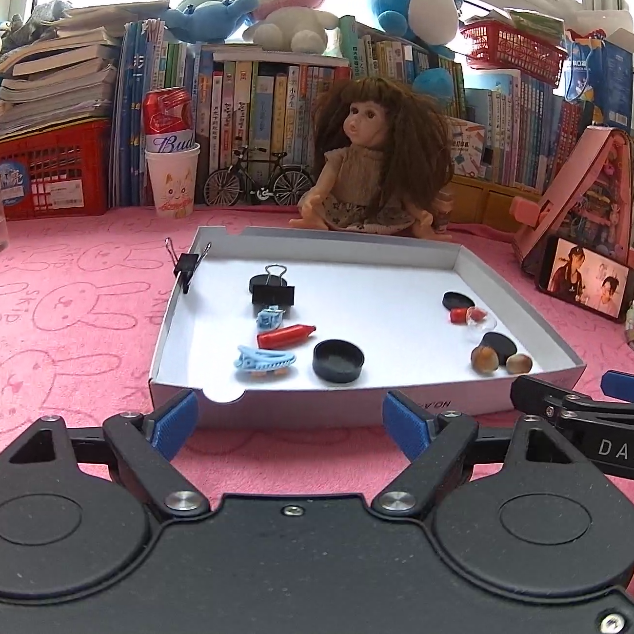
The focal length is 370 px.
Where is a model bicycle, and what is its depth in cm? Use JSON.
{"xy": [288, 183], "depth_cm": 54.4}
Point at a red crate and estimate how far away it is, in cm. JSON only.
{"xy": [69, 155], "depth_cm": 44.1}
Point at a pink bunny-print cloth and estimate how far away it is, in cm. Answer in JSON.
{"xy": [49, 326], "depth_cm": 24.8}
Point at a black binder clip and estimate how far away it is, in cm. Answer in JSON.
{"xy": [185, 263], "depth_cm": 28.2}
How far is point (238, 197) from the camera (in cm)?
52.9
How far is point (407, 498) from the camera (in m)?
0.060
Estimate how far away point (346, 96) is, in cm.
43.1
